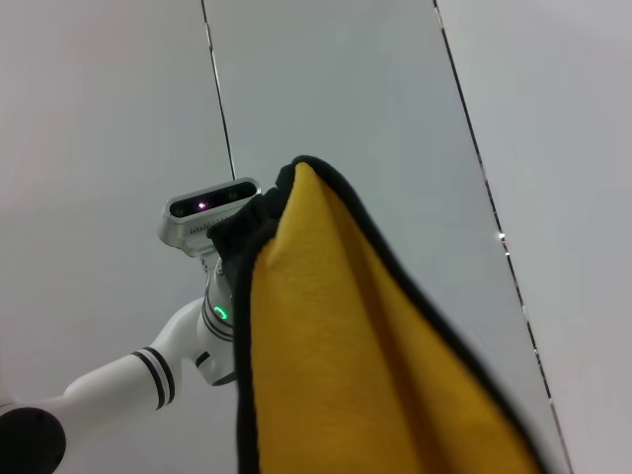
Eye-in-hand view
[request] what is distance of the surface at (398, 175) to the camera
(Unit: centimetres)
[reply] roughly 90.4 centimeters
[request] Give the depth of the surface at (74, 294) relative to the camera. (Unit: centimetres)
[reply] roughly 79.9 centimeters
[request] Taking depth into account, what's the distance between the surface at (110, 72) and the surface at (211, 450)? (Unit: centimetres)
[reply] roughly 54.4 centimeters
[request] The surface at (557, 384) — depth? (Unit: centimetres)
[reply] roughly 86.4 centimeters
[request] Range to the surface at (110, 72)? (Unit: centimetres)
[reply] roughly 86.1 centimeters
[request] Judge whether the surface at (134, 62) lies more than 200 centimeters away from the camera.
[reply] no
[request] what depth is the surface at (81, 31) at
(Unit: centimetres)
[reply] roughly 86.6 centimeters
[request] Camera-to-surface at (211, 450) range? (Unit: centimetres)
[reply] roughly 78.8 centimeters
